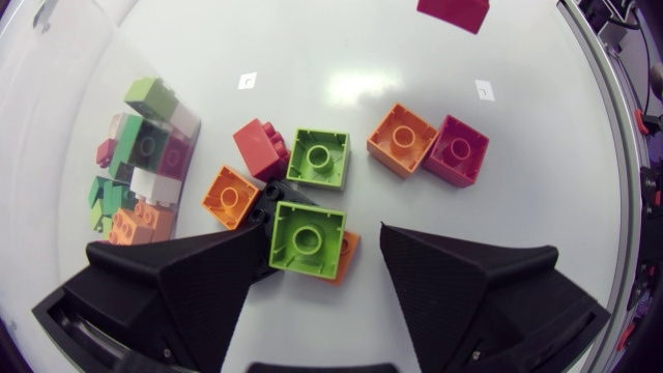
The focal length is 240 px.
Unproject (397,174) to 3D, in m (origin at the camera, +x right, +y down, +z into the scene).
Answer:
(0.048, 0.003, 0.144)

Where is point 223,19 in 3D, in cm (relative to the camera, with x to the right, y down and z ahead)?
(-11.5, -17.5, 21.6)

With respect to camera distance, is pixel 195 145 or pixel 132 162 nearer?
pixel 132 162

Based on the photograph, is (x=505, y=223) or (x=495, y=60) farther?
(x=495, y=60)

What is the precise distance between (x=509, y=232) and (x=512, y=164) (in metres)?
0.049

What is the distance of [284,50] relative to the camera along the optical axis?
184mm

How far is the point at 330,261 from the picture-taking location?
0.105m

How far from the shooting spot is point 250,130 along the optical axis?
5.30 inches

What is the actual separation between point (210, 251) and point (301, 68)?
6.15 inches

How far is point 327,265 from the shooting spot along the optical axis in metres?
0.105

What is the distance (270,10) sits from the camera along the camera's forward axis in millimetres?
203

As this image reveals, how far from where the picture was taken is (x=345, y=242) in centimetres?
12.2

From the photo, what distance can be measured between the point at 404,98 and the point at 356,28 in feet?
0.266

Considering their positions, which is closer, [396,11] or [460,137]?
[460,137]

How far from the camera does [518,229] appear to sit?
0.391 ft

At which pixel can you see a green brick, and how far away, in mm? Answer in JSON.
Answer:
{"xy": [308, 237], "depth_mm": 109}

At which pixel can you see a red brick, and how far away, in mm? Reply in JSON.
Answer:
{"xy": [260, 147], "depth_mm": 131}

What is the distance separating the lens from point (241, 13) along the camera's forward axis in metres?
0.211

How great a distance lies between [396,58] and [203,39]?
207 millimetres
